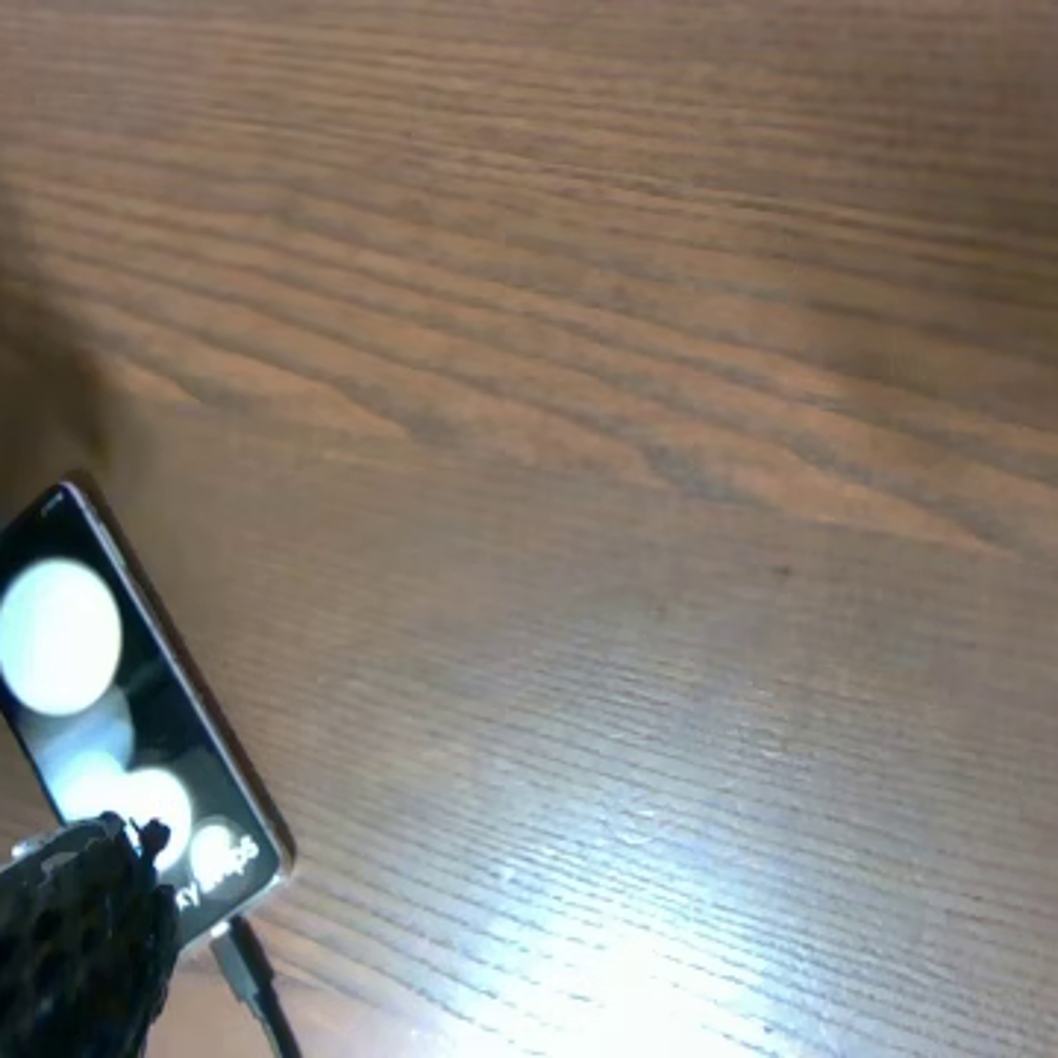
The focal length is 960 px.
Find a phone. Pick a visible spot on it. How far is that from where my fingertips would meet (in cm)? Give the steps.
Where the fingertips would meet: pixel (588, 875), depth ≈ 9.5 cm
Phone: pixel (101, 692), depth ≈ 33.1 cm
Ahead = object depth - fingertip depth = 33.1 - 9.5 = 23.6 cm
Right of the fingertips ≈ -17.1 cm
Down from the fingertips ≈ 2.4 cm
Total distance = √(ahead² + right² + down²) = √(23.6² + (-17.1)² + 2.4²) = 29.2 cm
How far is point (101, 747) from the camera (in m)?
0.330
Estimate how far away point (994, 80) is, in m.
0.271
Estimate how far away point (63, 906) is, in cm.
8.1
